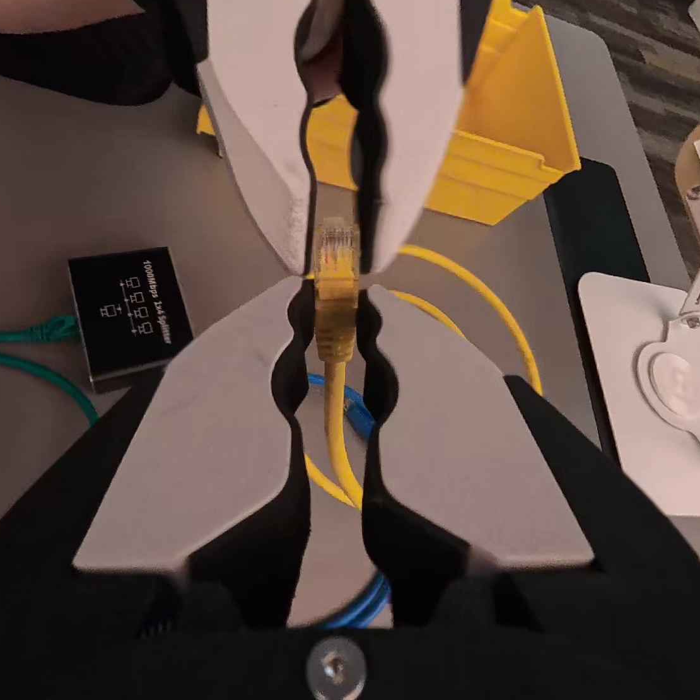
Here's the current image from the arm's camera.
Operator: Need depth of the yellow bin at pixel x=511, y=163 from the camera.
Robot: 15.6 in, roughly.
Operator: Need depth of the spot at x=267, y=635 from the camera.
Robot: 2.2 in, roughly.
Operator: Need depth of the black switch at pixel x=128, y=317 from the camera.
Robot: 12.1 in, roughly.
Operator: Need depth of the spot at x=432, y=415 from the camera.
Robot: 3.4 in, roughly.
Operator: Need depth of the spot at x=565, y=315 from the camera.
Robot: 18.7 in, roughly.
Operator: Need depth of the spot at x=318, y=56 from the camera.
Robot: 6.6 in, roughly.
